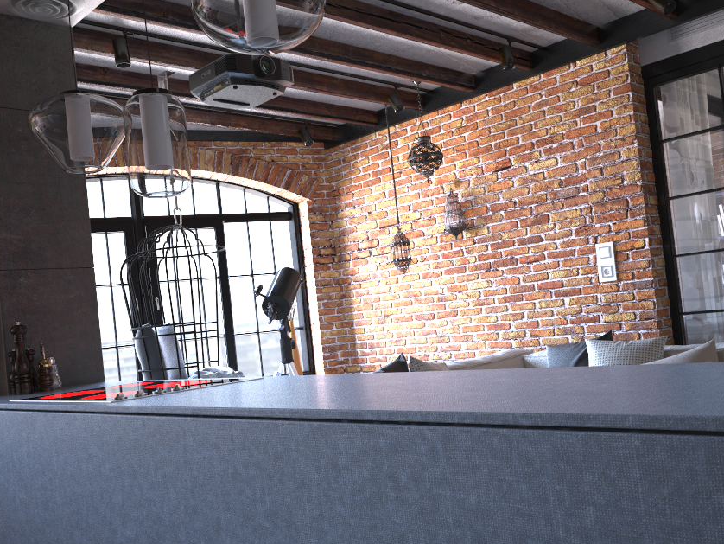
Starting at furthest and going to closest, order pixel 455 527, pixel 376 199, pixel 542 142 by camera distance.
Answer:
pixel 376 199, pixel 542 142, pixel 455 527

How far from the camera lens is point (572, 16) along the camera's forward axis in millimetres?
4809

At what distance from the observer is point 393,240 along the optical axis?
19.7ft

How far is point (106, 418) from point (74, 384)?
1399 millimetres

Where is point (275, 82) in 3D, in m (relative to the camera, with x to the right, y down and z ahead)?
(-0.43, -0.93, 3.81)

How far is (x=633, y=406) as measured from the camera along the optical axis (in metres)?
0.99

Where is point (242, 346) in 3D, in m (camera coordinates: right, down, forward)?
(-6.85, 4.26, 43.79)

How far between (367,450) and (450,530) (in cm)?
20

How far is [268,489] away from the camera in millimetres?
1476

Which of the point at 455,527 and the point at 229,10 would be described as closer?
the point at 455,527

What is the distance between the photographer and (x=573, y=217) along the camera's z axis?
5.25m

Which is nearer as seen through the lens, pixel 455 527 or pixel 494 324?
pixel 455 527

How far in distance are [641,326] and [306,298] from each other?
124 inches

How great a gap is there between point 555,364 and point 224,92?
8.55 feet

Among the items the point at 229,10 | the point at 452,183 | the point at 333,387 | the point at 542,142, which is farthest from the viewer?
the point at 452,183

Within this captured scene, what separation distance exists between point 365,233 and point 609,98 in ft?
8.05

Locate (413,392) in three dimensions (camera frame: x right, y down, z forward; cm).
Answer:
(10, 23, 148)

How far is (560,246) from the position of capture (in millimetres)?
5329

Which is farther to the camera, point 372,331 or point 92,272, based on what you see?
point 372,331

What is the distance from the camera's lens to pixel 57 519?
222cm

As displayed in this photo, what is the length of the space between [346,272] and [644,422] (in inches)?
237

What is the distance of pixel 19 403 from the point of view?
7.96ft

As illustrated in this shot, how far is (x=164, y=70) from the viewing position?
5010 millimetres
